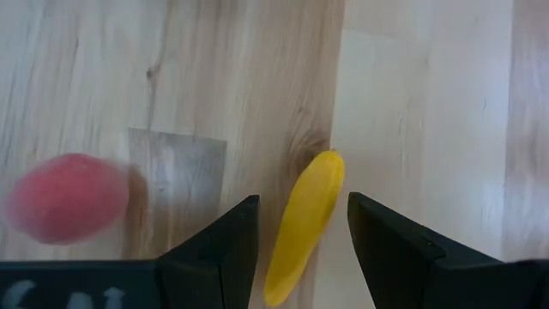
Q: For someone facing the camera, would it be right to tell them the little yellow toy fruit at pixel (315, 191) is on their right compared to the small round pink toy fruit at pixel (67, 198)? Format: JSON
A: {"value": "no"}
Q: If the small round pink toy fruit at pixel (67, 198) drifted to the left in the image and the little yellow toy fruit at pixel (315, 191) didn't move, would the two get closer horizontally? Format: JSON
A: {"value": "no"}
